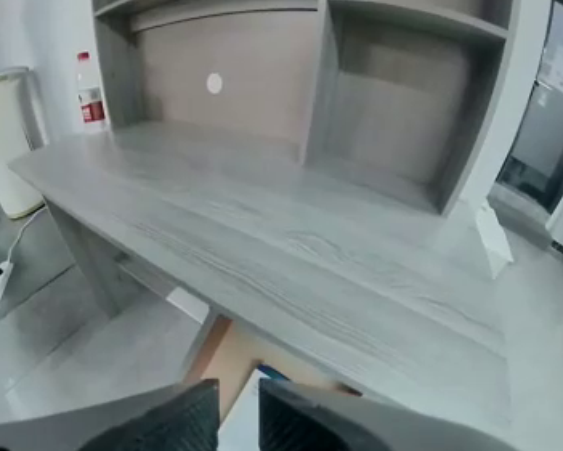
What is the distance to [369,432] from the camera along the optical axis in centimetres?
6.2

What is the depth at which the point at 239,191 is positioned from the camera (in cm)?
32.6

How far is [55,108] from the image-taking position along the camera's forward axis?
952 millimetres

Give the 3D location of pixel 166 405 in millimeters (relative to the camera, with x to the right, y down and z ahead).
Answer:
(-40, 64, 65)

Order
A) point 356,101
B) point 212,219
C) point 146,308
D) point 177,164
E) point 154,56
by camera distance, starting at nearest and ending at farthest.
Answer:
point 212,219
point 177,164
point 356,101
point 154,56
point 146,308

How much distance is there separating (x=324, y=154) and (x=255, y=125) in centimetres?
19.3

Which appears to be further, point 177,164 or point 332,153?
point 332,153

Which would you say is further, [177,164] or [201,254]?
[177,164]

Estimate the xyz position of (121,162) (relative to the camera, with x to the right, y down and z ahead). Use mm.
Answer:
(-291, -126, 389)

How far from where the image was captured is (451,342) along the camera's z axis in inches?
6.73

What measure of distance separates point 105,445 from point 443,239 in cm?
37.5

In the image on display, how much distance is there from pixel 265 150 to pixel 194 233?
0.30 metres

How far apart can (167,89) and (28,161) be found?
436 millimetres

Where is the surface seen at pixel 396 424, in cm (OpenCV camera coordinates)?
(4.4, 6.7, 6.6)

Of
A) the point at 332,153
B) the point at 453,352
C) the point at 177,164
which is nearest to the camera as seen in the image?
the point at 453,352

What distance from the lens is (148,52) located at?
589 mm

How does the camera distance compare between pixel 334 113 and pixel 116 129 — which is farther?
pixel 116 129

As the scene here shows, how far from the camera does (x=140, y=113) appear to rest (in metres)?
0.68

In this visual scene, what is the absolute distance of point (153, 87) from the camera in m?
0.65

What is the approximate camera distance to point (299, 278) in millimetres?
206

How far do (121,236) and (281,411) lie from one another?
22.8cm

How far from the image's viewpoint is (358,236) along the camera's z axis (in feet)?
0.90

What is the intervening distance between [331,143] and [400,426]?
519mm
